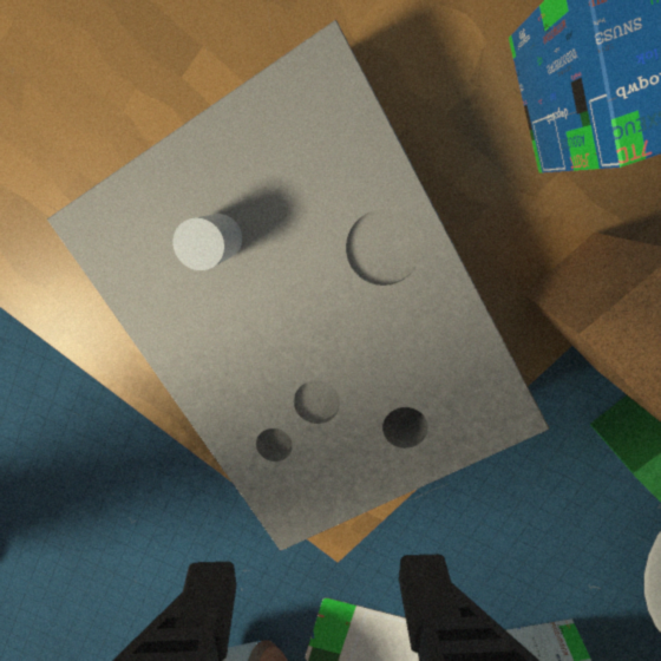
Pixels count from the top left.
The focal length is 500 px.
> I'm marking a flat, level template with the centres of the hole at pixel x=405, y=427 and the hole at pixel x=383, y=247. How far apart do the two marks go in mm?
82 mm
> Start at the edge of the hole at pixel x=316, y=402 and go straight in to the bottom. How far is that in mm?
4 mm
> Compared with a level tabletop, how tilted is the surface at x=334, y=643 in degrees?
0 degrees
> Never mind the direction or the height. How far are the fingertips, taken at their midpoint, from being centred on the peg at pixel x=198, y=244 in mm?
77 mm
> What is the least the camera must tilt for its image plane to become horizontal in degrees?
17 degrees
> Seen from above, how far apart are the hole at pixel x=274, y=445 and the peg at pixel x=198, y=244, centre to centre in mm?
99 mm
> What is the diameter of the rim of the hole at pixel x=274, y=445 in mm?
17 mm
